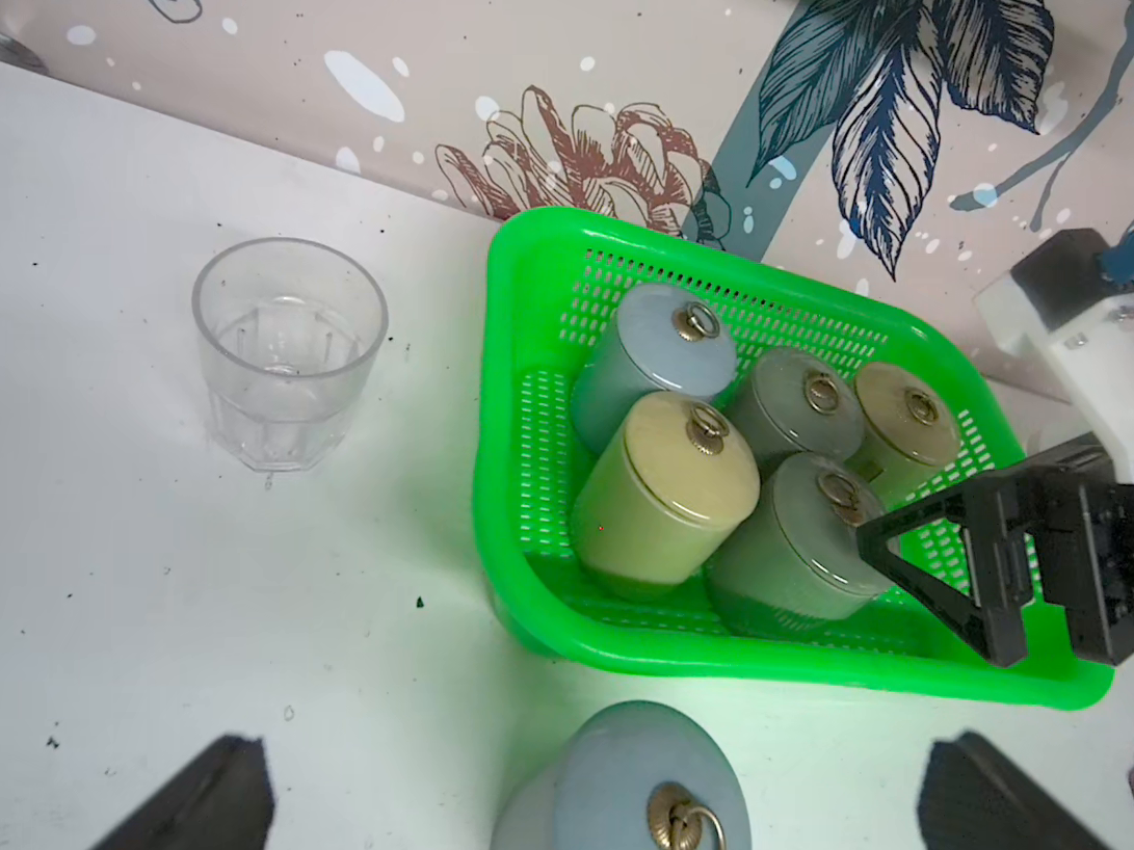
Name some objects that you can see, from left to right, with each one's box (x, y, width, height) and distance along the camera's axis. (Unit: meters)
clear plastic cup: [192, 238, 196, 234]; 0.328 m
green plastic basket: [474, 209, 638, 500]; 0.434 m
beige canister: [571, 392, 188, 209]; 0.338 m
blue-grey canister: [572, 283, 165, 171]; 0.394 m
beige canister: [847, 362, 113, 144]; 0.430 m

